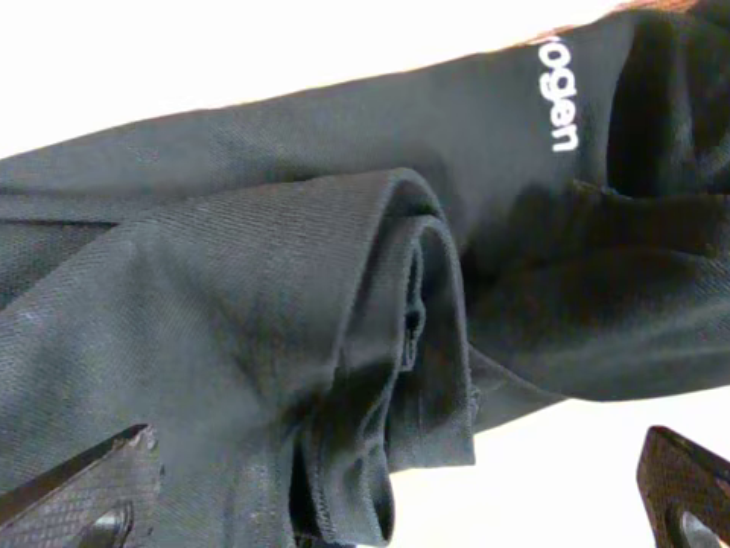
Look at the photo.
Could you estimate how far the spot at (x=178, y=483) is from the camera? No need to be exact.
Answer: About 16 cm
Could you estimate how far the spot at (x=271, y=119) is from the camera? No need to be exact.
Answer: About 15 cm
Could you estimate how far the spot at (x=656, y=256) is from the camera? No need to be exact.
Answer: About 15 cm
